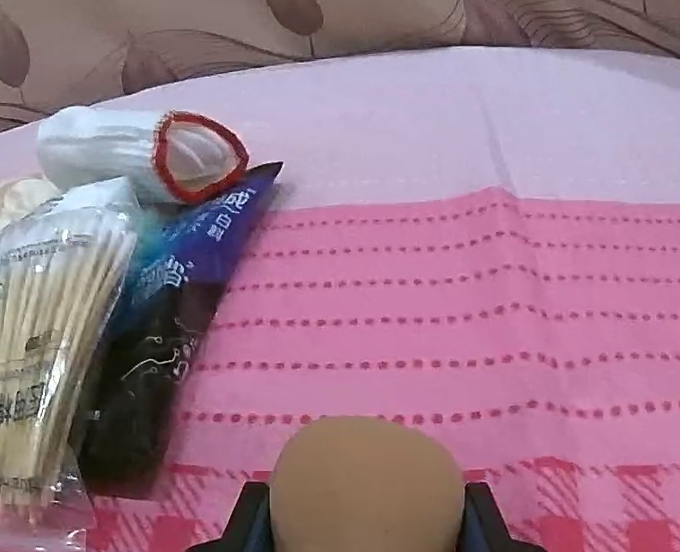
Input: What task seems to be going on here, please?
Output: Possibly handling small household items
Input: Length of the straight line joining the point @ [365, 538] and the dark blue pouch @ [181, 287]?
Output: 12.2 cm.
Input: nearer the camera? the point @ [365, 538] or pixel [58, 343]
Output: The point @ [365, 538].
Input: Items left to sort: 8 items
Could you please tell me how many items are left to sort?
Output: There are 8 items left to sort.
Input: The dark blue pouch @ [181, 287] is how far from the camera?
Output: 18.9 cm.
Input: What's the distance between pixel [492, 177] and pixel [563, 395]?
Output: 12.6 cm.
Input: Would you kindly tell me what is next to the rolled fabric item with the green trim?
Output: The trim on the rolled fabric item is actually red, and a dark blue and black packet lies next to it.
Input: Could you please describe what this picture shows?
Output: A rounded tan shape sits between dark gripper parts over a pink patterned cloth, with a clear bag of thin sticks, a dark blue and black packet and a rolled white fabric item with red trim at the left.
